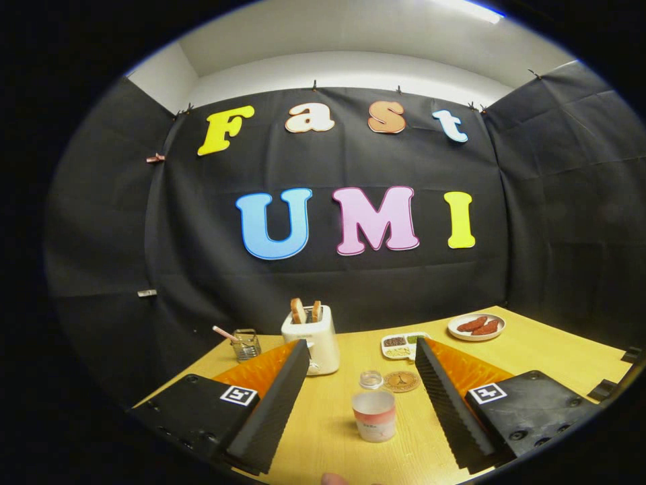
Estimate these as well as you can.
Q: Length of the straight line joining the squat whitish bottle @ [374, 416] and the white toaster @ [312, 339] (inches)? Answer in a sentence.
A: Going straight from the squat whitish bottle @ [374, 416] to the white toaster @ [312, 339] covers 10.7 in.
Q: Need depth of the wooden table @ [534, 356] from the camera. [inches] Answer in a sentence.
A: From the viewpoint of this photo, the wooden table @ [534, 356] is 10.8 in away.
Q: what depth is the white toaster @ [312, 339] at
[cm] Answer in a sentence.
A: The white toaster @ [312, 339] has a depth from the camera of 45.6 cm.
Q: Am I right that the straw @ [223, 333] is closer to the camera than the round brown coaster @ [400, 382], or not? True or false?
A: false
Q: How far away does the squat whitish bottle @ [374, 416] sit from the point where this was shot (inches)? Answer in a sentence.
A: The squat whitish bottle @ [374, 416] lies at roughly 7.8 in from the camera.
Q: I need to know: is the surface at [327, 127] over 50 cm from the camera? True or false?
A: true
